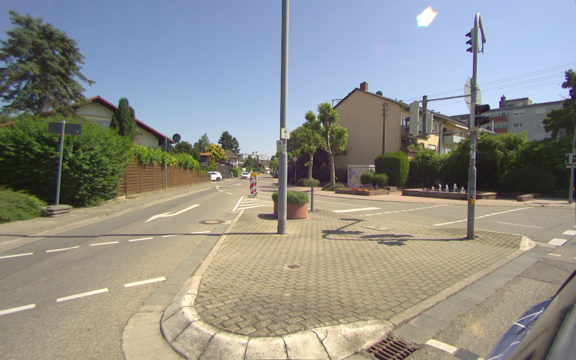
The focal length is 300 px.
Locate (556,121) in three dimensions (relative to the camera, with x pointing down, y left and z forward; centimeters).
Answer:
(-463, -2409, 2629)

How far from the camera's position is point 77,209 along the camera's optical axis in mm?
11173

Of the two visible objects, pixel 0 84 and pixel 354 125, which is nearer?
pixel 0 84

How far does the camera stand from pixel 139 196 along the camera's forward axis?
16658 mm

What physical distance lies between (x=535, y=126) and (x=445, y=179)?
189 ft

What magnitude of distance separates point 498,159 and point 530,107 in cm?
5790

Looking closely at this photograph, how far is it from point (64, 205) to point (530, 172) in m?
30.4

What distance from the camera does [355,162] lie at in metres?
39.0

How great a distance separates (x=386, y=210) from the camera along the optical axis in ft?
43.8

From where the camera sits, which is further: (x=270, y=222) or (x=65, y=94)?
(x=65, y=94)

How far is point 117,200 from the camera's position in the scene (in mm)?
14121

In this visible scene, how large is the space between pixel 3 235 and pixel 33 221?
1893 millimetres

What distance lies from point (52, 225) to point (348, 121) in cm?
3617

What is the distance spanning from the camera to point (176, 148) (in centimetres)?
3163

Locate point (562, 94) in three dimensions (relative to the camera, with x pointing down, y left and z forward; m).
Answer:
(-6.71, -23.52, 25.20)

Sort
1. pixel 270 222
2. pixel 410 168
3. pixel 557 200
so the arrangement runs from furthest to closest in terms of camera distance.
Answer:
pixel 410 168 > pixel 557 200 > pixel 270 222

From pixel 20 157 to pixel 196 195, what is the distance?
9578 millimetres

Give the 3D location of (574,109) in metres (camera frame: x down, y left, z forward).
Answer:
(-5.54, -24.71, 25.39)

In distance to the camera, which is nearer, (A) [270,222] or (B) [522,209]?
(A) [270,222]

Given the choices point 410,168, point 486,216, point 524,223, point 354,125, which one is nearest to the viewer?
point 524,223

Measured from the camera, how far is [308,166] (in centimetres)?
3547

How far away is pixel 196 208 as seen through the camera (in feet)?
40.5

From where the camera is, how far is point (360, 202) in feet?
56.4
